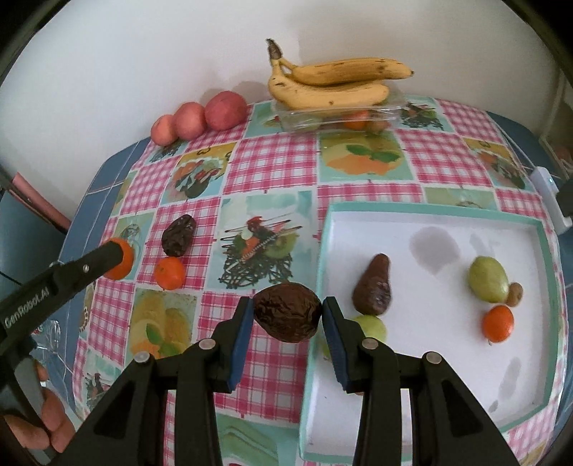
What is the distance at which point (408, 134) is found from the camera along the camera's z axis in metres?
0.260

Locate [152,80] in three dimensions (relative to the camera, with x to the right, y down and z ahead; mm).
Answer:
(-299, -373, 319)

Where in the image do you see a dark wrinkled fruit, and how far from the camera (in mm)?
[287,317], 105 mm

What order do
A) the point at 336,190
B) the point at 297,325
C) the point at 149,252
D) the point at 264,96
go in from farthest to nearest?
the point at 264,96, the point at 149,252, the point at 336,190, the point at 297,325

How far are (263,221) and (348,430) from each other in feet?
0.766

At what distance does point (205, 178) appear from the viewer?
30.1cm

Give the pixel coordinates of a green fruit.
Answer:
(488, 279)

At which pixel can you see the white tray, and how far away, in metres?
(422, 222), 0.197 metres

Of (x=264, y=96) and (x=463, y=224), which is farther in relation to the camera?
(x=264, y=96)

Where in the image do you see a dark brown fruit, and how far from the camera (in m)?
[372, 290], 0.160 m

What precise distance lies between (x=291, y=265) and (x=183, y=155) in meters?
0.303

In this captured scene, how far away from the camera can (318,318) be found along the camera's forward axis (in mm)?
112

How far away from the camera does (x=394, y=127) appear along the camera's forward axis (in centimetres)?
27.2

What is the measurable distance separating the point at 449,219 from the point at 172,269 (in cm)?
30.4

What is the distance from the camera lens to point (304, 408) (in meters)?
0.135

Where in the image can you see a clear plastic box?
[340, 116]

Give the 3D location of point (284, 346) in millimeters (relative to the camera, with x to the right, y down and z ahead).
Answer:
(-1, 91, 186)

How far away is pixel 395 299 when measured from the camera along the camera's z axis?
0.177 metres

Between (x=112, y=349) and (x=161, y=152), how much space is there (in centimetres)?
39.2

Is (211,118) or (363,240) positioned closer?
(363,240)

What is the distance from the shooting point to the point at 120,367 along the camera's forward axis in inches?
8.11

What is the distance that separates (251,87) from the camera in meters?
0.357
